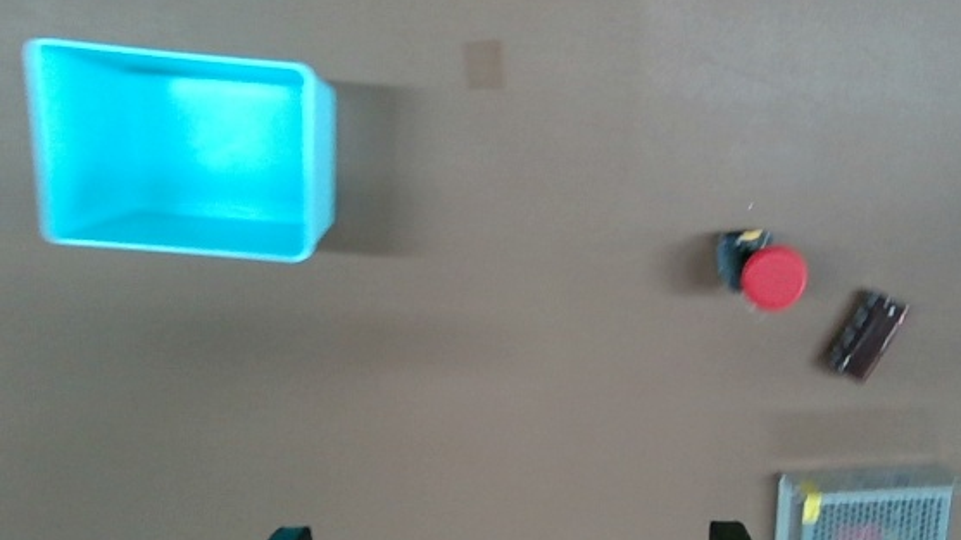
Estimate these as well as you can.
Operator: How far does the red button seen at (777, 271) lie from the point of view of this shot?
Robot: 15 inches
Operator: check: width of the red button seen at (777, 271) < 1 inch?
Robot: no
